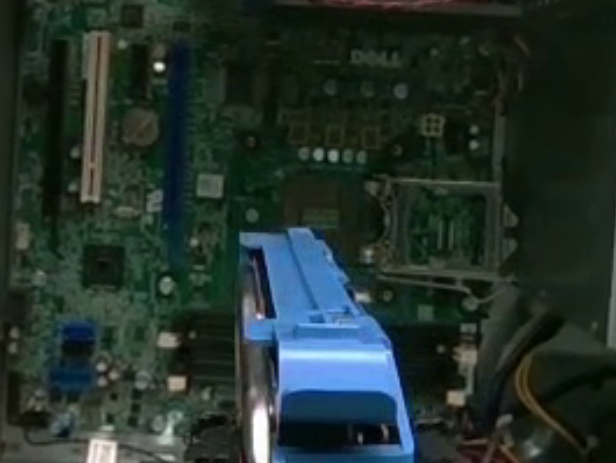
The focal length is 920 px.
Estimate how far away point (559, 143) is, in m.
0.396
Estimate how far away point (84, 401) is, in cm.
47.3
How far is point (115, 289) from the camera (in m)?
0.471
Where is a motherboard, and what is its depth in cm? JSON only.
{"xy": [201, 110], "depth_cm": 47.0}
